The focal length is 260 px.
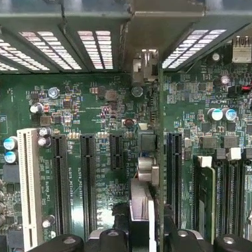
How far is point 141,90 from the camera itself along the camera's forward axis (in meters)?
0.185

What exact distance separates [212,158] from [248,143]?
0.035m

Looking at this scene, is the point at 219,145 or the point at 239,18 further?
the point at 219,145

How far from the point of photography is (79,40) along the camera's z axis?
0.103m

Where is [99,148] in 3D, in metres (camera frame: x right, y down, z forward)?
(-0.019, 0.016, 0.187)

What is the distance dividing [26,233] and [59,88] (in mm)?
103

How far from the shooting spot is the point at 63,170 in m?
0.185

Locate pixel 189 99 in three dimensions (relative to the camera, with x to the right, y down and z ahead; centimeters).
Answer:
(4.5, -1.9, 18.8)

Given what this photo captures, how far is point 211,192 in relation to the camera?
0.161m

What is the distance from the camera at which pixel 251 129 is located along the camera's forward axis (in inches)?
7.48

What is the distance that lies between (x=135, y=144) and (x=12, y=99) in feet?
0.300

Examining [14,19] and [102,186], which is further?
[102,186]

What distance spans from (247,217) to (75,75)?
0.166 meters

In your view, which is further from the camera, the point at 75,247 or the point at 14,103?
the point at 14,103

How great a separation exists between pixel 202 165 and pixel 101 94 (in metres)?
0.085

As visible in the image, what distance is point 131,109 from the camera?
187 millimetres

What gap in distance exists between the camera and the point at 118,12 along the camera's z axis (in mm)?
79

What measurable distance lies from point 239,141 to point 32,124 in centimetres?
15.0

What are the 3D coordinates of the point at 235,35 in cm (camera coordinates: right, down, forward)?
(4.3, -3.6, 10.3)

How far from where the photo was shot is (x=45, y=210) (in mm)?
186

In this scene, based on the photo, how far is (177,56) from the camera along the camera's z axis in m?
0.138
